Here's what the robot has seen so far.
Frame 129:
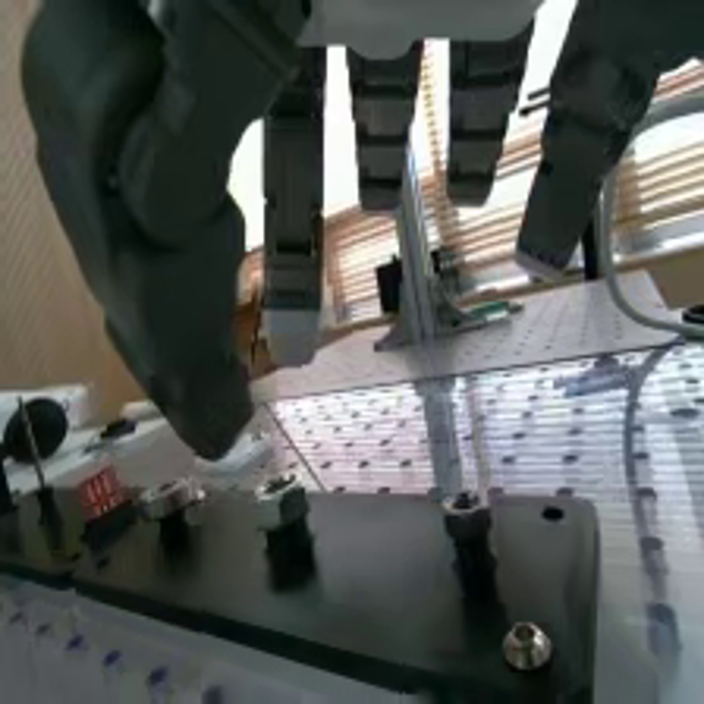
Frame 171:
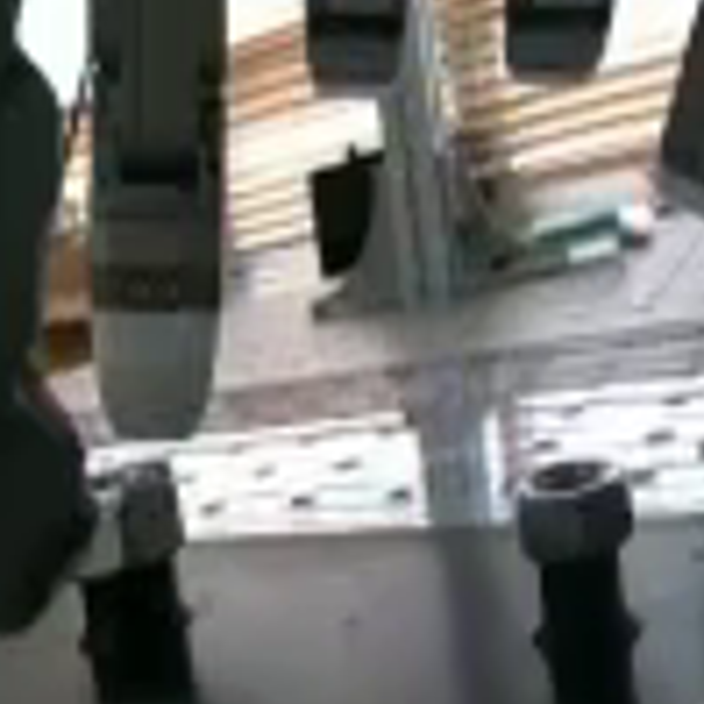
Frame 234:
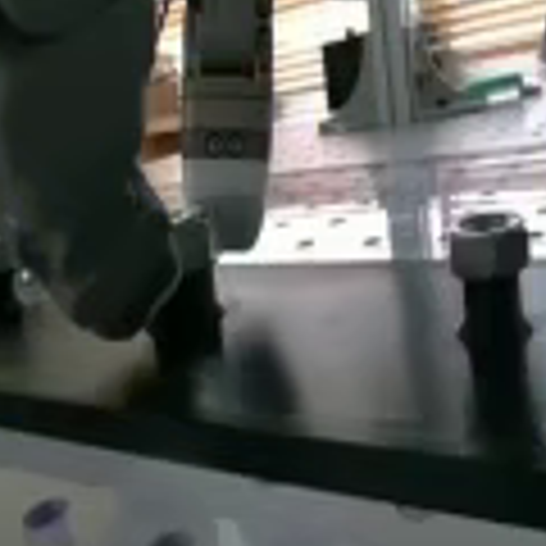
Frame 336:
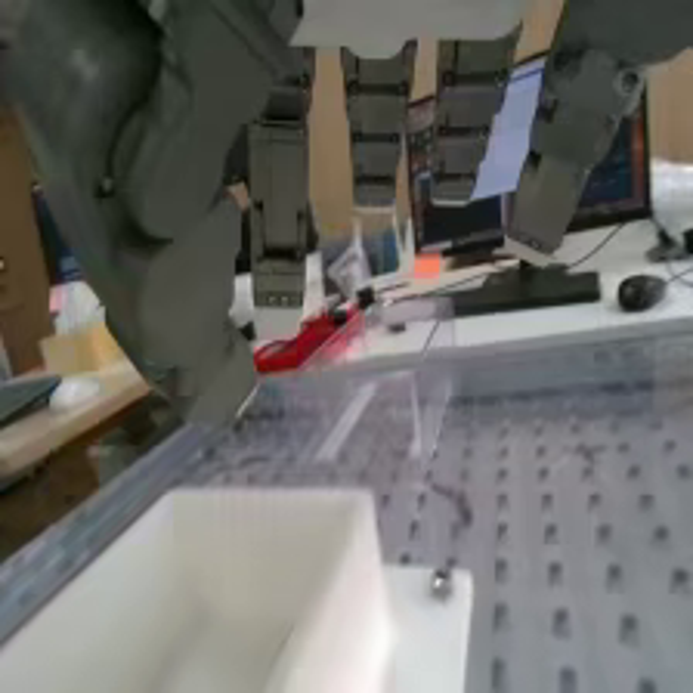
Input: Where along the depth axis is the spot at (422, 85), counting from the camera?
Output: Its depth is about 2483mm.
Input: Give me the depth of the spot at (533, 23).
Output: Maybe 2234mm.
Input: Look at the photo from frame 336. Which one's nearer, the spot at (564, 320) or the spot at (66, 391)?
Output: The spot at (564, 320) is closer to the camera.
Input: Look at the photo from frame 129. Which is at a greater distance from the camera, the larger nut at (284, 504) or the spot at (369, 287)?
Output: The spot at (369, 287) is the more distant one.
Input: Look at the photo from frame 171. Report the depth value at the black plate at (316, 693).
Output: 114mm or so.
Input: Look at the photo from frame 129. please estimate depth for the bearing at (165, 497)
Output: 181mm or so.
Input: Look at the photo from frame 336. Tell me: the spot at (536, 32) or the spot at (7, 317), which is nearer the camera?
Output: the spot at (536, 32)
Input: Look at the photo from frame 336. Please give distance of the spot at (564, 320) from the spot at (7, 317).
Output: Roughly 4664mm.
